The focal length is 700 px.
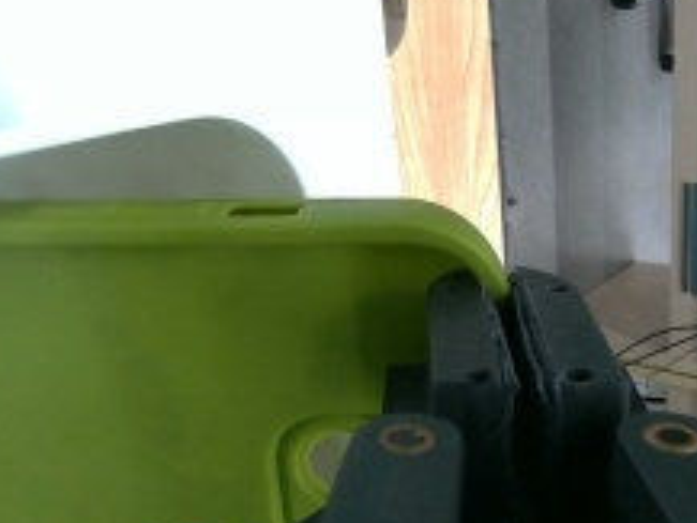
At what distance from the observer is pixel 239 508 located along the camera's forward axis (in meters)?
0.149

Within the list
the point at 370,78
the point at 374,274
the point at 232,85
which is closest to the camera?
the point at 374,274

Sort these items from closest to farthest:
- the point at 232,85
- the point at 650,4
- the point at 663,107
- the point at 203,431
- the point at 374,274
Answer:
the point at 374,274 < the point at 203,431 < the point at 232,85 < the point at 650,4 < the point at 663,107

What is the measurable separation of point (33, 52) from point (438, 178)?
0.185 meters

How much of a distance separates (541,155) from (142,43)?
4.588ft

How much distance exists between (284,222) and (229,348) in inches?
1.37

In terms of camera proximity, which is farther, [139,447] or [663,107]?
[663,107]

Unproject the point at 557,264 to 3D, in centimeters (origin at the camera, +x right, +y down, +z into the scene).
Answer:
(49.2, 0.7, 159.6)

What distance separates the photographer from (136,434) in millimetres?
142

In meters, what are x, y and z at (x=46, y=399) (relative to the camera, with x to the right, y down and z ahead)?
(-0.057, 0.026, 0.140)

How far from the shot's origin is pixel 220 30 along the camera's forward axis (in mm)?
216

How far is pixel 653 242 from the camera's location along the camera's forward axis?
198.7cm

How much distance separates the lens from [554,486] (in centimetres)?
7.7

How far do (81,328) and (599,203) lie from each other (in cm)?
172.7

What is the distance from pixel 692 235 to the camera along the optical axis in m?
1.224

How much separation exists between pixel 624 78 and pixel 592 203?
1.129 feet

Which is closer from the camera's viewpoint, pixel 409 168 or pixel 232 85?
pixel 232 85

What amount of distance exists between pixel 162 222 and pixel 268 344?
32mm

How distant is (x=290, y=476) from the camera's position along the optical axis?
14.2 cm

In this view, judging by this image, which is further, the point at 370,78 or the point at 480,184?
the point at 480,184

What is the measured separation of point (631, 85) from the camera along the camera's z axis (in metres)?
1.767

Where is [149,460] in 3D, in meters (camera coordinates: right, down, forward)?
(-0.040, 0.040, 0.146)

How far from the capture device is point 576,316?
0.301 feet
